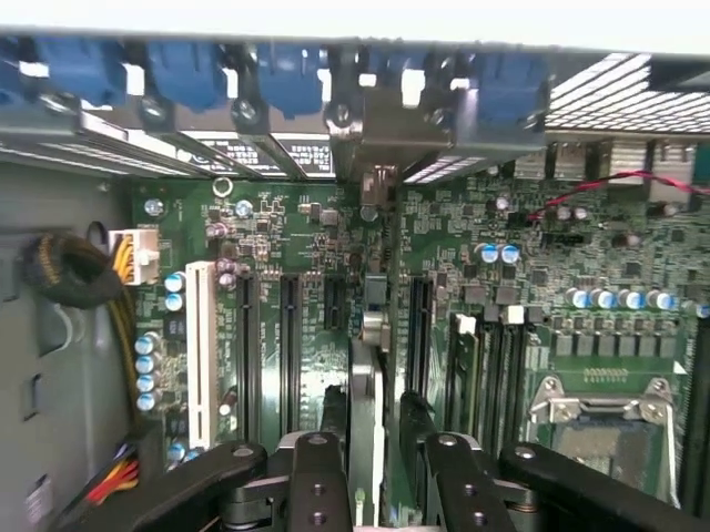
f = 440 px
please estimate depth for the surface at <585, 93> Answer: About 4.8 in
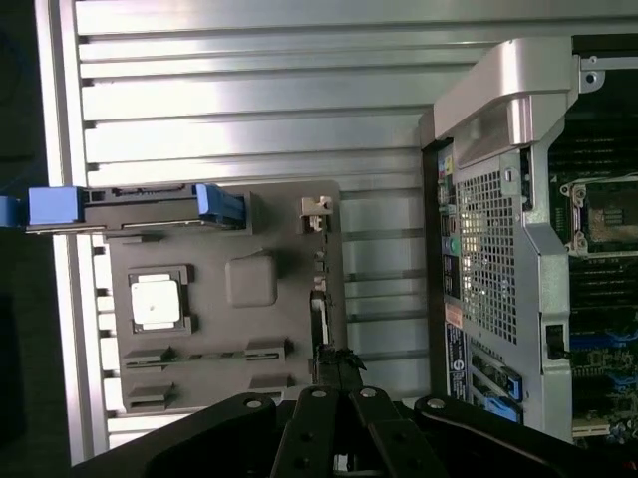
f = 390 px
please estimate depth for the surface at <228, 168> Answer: About 14.8 in
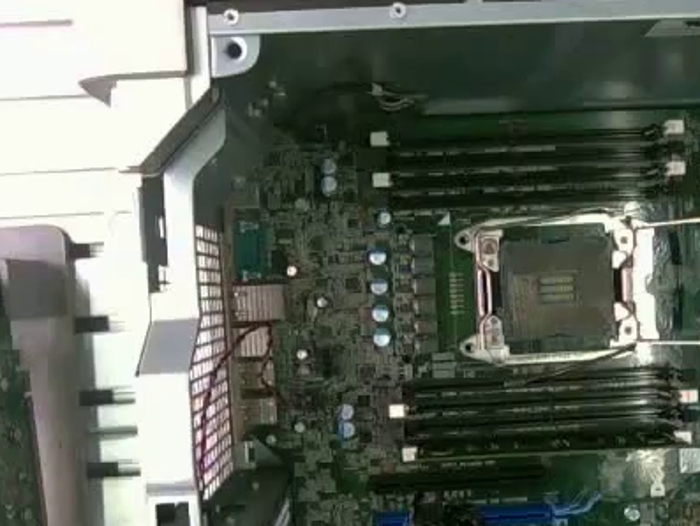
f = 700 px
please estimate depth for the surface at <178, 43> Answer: About 8.5 in
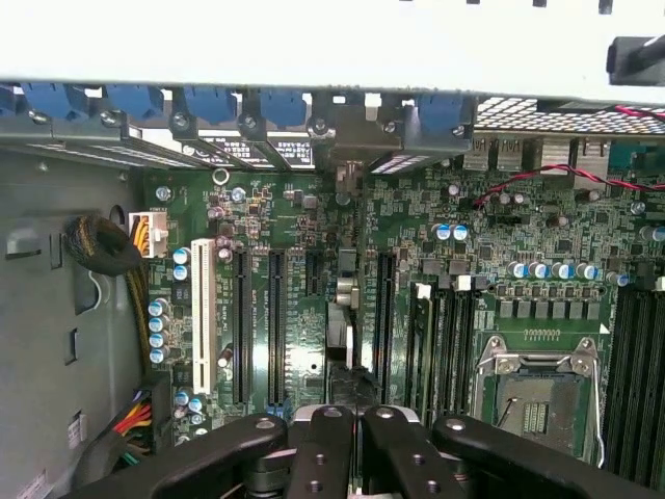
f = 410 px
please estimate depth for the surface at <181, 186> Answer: About 8.9 in
